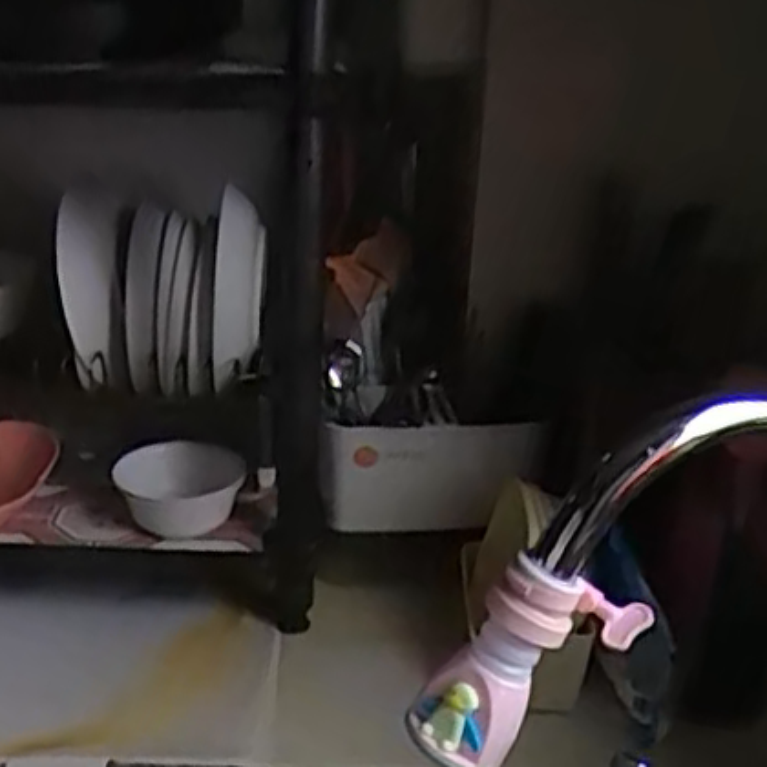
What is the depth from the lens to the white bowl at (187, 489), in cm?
91.5
